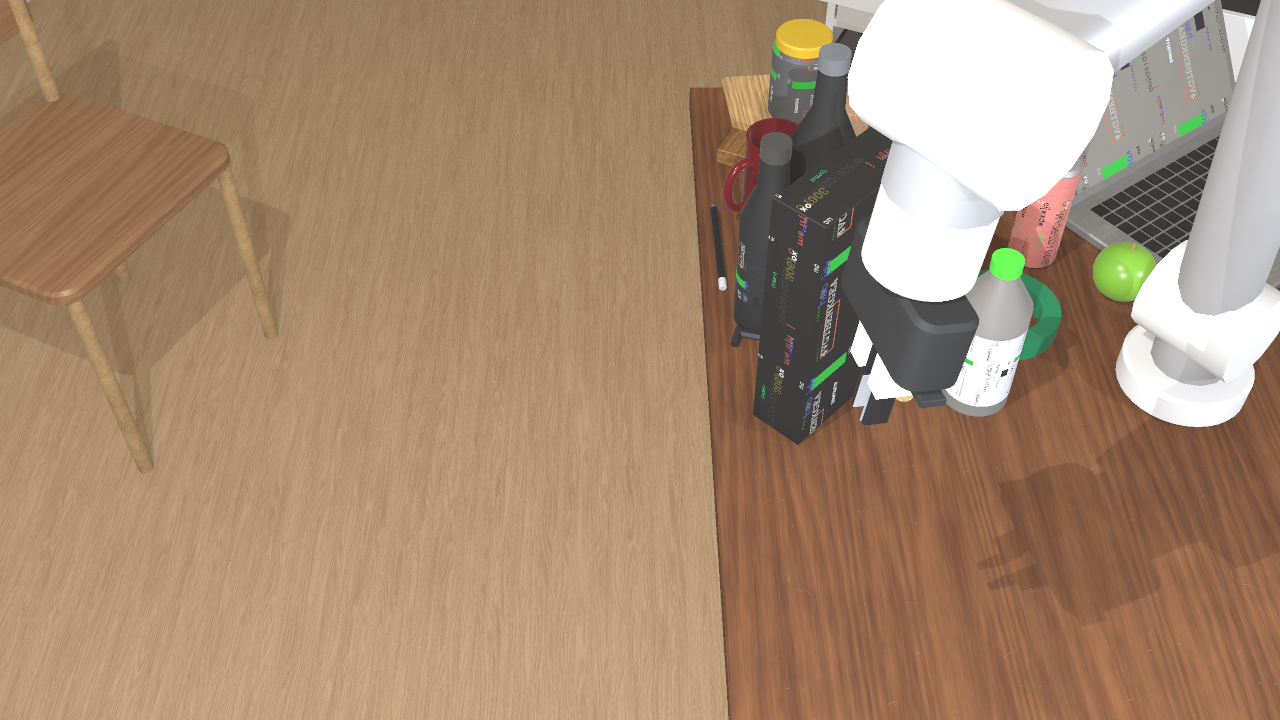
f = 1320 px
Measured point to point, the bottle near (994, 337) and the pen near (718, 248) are 0.36m apart.
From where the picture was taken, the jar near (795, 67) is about 1.58m away.
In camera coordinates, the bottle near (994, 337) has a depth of 1.24m.
